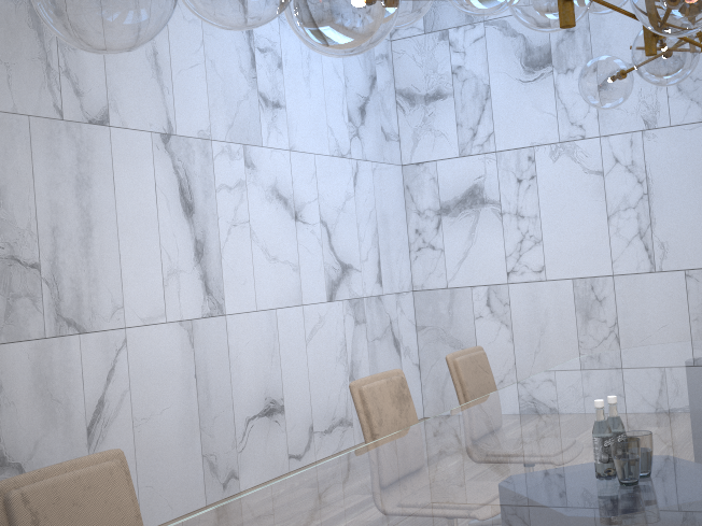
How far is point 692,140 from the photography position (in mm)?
8034

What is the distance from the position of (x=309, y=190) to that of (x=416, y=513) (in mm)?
5665

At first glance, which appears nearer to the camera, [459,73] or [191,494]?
[191,494]

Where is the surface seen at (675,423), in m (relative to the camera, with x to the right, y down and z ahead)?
(1.13, 0.56, 3.28)

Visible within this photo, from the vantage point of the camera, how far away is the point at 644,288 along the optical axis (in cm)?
828

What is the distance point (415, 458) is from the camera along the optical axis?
10.2 ft

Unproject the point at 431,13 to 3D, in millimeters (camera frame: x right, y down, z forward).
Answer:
(782, -2434, 9222)

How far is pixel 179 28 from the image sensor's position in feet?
21.7

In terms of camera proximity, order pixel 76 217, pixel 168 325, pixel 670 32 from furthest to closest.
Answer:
pixel 168 325 > pixel 76 217 > pixel 670 32

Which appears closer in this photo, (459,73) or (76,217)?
(76,217)

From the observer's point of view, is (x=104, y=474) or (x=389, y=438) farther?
(x=389, y=438)

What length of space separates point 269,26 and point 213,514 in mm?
5614

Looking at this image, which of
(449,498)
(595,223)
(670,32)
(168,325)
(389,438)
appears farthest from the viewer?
(595,223)

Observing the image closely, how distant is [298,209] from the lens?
775 cm

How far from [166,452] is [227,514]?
372 cm

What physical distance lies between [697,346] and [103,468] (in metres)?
4.05

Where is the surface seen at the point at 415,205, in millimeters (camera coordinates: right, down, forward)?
(632, -563, 9376)

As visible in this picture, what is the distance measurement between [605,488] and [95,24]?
1.67 metres

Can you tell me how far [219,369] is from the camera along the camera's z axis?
670 centimetres

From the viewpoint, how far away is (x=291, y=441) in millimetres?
7387

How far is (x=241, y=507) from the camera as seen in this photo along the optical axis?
8.73ft

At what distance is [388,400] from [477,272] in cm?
495

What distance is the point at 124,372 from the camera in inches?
233
